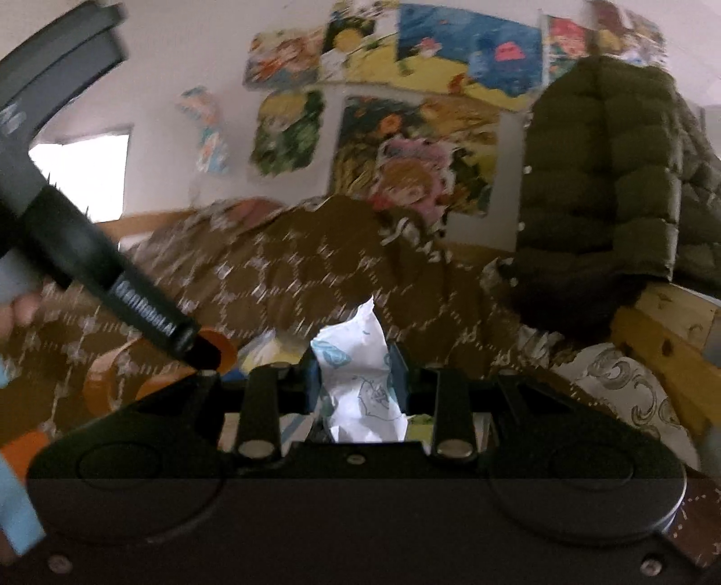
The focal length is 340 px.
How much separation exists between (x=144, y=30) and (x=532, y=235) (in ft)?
6.60

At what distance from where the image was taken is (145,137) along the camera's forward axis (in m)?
1.24

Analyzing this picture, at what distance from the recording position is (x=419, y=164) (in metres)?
1.02

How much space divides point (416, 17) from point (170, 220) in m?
1.06

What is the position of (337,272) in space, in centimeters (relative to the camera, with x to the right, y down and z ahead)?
(-4.3, -0.8, 61.8)

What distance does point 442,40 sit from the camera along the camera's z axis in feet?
2.98

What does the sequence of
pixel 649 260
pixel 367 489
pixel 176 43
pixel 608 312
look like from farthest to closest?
pixel 176 43 > pixel 608 312 > pixel 649 260 > pixel 367 489

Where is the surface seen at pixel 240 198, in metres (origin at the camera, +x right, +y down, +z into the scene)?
(-0.447, -0.292, 1.174)

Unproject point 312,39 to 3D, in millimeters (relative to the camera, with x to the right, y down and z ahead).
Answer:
(-177, -868, 997)

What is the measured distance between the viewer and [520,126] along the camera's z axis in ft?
3.03

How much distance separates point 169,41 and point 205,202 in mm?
896

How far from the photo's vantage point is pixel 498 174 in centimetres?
97.7

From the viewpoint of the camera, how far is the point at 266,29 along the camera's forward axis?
3.346ft

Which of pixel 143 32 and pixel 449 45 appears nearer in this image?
pixel 449 45

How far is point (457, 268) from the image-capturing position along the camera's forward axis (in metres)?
0.64

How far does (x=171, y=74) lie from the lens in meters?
1.15

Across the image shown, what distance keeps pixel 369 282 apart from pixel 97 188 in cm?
172.5

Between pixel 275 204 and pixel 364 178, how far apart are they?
0.32 metres

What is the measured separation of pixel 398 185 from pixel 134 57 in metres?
1.57

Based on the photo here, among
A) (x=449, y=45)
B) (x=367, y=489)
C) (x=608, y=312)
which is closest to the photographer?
(x=367, y=489)

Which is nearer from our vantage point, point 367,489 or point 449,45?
point 367,489

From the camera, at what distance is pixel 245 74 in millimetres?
1081

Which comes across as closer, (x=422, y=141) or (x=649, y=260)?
(x=649, y=260)
